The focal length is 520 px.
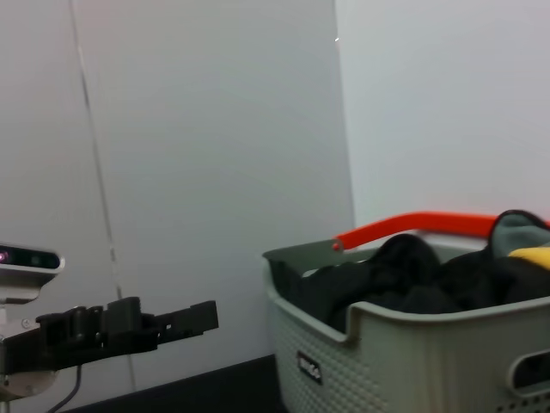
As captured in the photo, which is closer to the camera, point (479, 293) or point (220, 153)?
point (479, 293)

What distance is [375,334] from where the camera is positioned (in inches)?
14.96

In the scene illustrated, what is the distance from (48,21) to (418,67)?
48.7cm

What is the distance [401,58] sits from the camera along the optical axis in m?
0.716

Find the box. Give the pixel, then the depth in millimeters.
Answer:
(413, 343), 351 millimeters

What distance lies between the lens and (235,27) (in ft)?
2.550

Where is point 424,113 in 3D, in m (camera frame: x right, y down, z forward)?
(0.190, -0.126, 0.694)

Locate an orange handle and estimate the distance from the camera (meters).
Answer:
[404, 225], 0.729 meters

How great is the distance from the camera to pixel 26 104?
0.679m

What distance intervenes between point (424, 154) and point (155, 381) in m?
0.502

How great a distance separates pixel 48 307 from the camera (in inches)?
27.77

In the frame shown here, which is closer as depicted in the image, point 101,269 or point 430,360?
point 430,360

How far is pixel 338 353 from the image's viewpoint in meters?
0.441

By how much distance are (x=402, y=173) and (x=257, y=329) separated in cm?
32.9

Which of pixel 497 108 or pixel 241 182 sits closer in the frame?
pixel 497 108

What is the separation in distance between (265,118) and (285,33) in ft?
0.438

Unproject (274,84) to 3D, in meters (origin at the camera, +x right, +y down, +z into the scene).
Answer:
(-0.010, -0.191, 0.807)

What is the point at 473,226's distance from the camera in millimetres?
634

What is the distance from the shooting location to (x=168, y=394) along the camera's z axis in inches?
28.50
